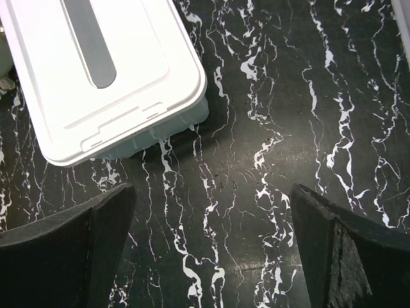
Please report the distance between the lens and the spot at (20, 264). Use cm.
6.9 cm

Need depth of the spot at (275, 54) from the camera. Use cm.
44.4 cm

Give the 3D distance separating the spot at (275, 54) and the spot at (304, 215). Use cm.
38.2 cm

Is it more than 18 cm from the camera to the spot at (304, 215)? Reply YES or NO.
NO

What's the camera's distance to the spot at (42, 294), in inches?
3.0 in

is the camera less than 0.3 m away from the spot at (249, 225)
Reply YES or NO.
NO

